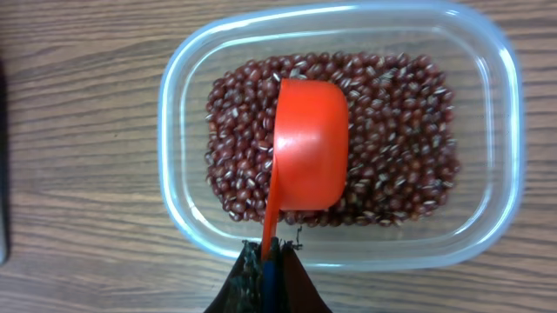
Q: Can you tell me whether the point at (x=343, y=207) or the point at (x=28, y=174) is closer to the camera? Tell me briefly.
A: The point at (x=343, y=207).
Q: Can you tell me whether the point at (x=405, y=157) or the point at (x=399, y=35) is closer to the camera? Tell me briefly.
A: The point at (x=405, y=157).
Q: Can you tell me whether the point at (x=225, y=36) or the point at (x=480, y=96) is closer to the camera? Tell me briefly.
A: The point at (x=225, y=36).
